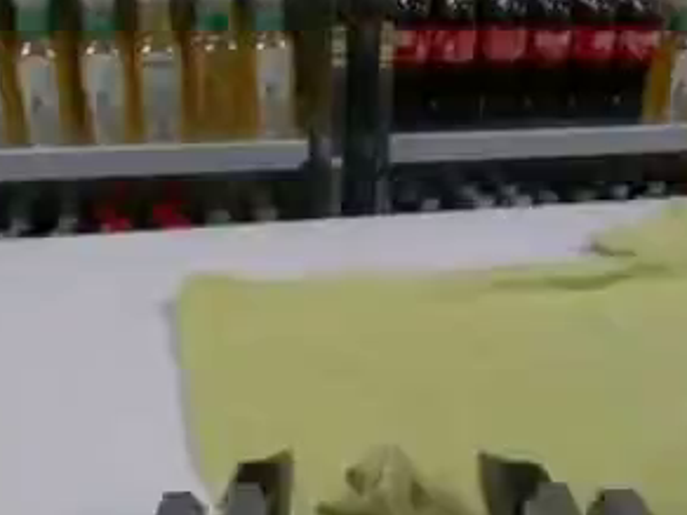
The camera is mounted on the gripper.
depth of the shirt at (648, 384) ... 37.6 centimeters.
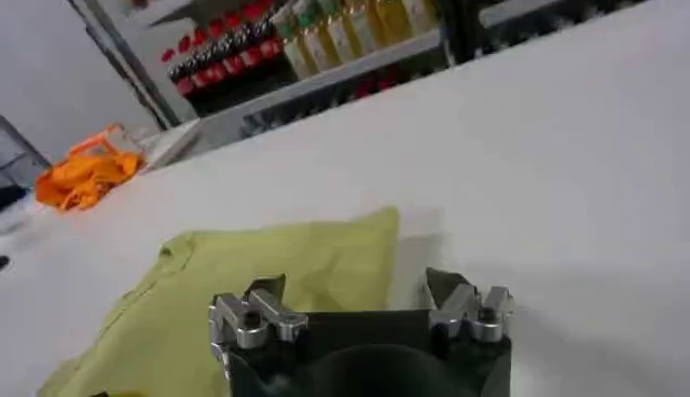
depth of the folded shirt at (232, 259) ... 33.8 centimeters.
